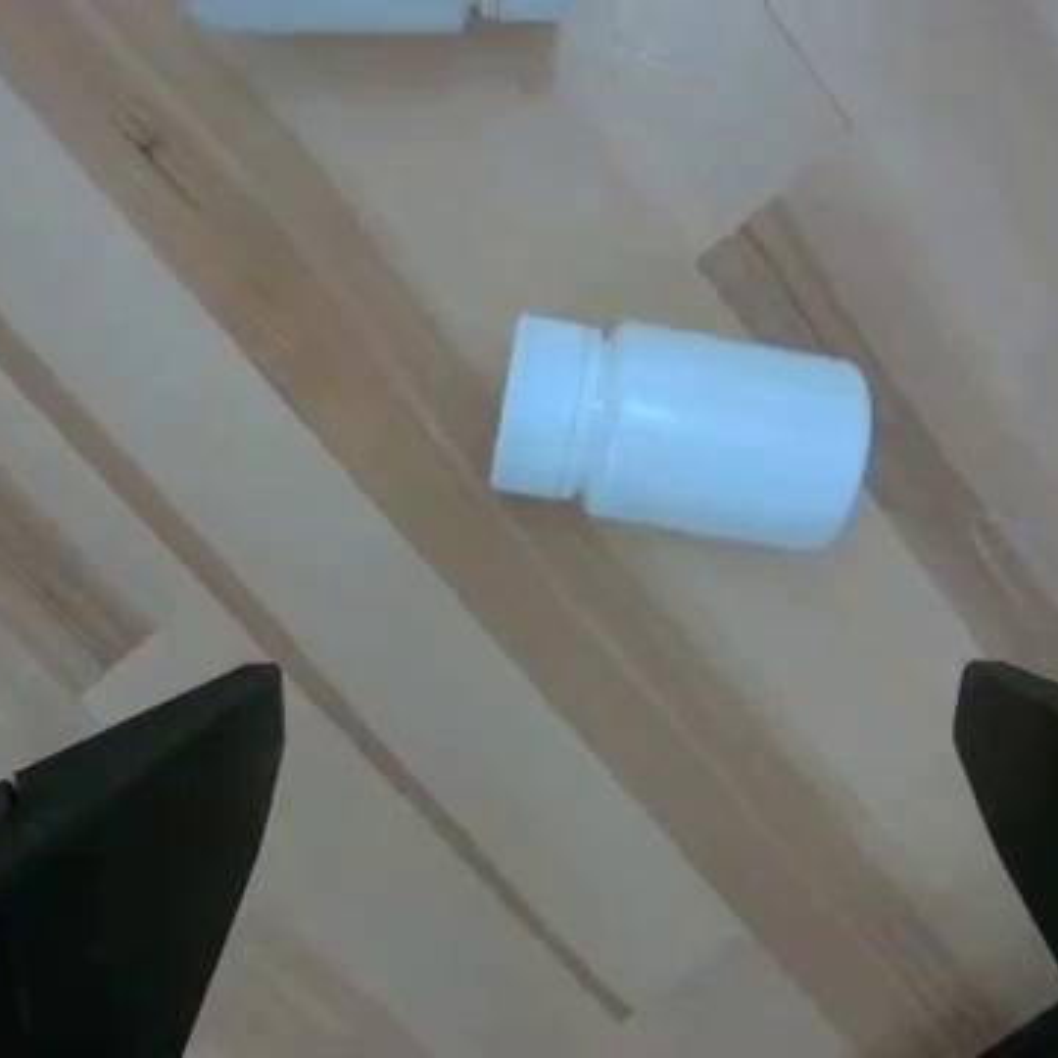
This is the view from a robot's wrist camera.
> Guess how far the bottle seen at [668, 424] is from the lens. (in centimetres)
17.9
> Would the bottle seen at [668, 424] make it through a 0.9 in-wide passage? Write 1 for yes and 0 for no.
0
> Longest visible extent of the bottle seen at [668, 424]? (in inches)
2.7
